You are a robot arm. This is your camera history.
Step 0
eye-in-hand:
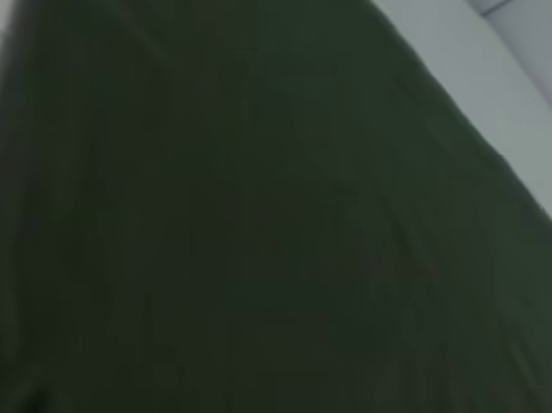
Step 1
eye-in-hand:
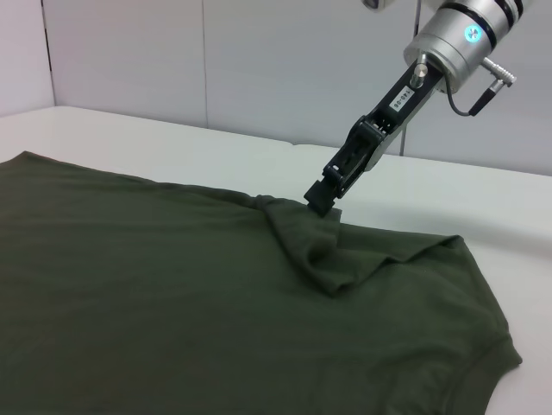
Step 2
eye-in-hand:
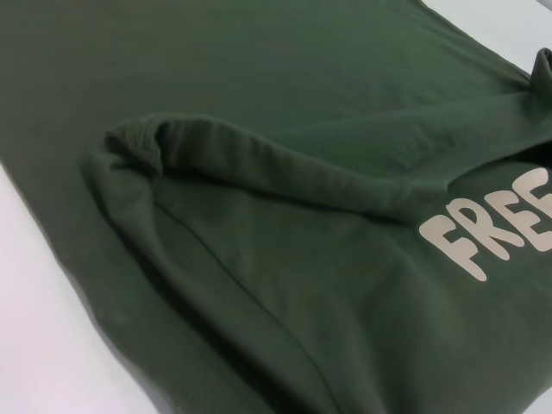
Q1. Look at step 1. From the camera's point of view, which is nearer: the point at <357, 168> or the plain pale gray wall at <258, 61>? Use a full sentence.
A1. Of the two, the point at <357, 168> and the plain pale gray wall at <258, 61>, the one nearest the camera is the point at <357, 168>.

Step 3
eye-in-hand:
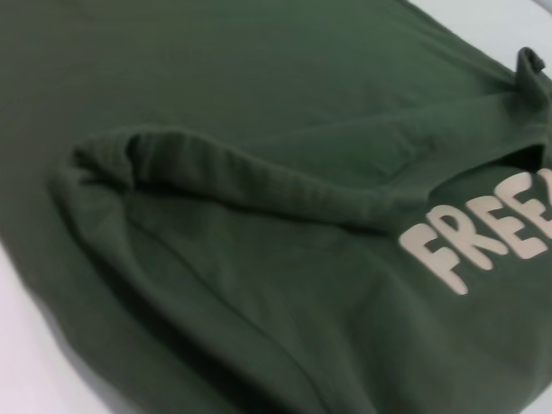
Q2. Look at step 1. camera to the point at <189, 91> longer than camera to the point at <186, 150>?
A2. yes

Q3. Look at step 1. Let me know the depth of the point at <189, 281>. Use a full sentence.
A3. The camera is separated from the point at <189, 281> by 472 mm.

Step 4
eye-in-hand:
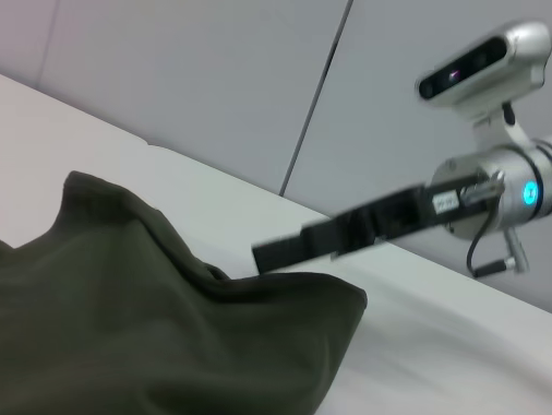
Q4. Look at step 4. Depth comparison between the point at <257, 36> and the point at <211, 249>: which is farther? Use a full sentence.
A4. Of the two, the point at <257, 36> and the point at <211, 249>, the farther is the point at <257, 36>.

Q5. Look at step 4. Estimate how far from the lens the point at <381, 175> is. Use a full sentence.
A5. In camera coordinates, the point at <381, 175> has a depth of 815 mm.

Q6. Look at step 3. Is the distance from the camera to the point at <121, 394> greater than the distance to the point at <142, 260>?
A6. no

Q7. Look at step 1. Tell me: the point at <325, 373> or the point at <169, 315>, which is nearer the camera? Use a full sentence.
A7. Comparing how far the point at <325, 373> and the point at <169, 315> are from the camera, the nearer is the point at <325, 373>.

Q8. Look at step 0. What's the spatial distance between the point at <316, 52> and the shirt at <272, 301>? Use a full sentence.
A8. The distance of the point at <316, 52> from the shirt at <272, 301> is about 188 mm.

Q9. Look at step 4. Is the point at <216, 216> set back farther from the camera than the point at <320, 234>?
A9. yes

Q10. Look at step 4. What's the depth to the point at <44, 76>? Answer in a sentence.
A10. The distance between the camera and the point at <44, 76> comes out to 931 mm.

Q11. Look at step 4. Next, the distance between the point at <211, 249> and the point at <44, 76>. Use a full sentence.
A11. The straight-line distance between the point at <211, 249> and the point at <44, 76> is 476 mm.

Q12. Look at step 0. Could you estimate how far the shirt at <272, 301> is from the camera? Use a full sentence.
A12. Relative to the camera, the shirt at <272, 301> sits at a depth of 340 mm.

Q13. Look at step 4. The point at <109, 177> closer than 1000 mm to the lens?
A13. yes

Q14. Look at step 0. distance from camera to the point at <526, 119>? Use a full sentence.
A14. The estimated depth of the point at <526, 119> from the camera is 870 mm.

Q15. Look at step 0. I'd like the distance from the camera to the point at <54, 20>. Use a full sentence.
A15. In camera coordinates, the point at <54, 20> has a depth of 305 mm.

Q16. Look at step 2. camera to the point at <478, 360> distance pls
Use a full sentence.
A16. The z-distance from the camera to the point at <478, 360> is 255 mm.

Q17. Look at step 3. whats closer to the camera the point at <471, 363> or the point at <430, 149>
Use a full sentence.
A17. Comparing the point at <471, 363> and the point at <430, 149>, the smaller distance from the camera belongs to the point at <471, 363>.

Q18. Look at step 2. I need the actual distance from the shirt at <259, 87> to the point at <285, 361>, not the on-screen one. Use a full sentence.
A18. Between the shirt at <259, 87> and the point at <285, 361>, the distance is 217 mm.

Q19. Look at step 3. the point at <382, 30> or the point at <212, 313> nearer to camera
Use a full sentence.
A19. The point at <382, 30> and the point at <212, 313> differ in depth, and the closer of them is the point at <212, 313>.

